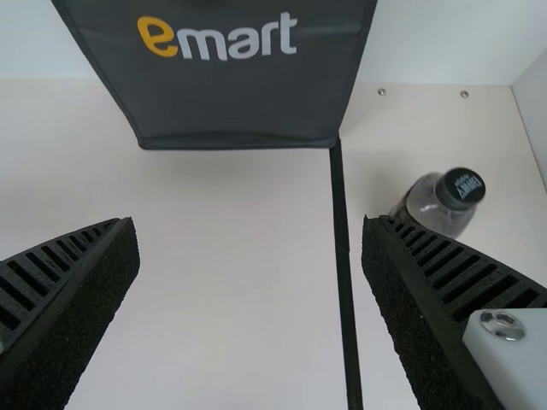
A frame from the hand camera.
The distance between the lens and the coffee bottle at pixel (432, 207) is 32.8 centimeters.
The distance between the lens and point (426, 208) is 33.2 centimeters.
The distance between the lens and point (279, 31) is 31.4 centimeters.
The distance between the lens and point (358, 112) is 54.1 centimeters.
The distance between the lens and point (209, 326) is 40.7 centimeters.
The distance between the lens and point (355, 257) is 44.5 centimeters.
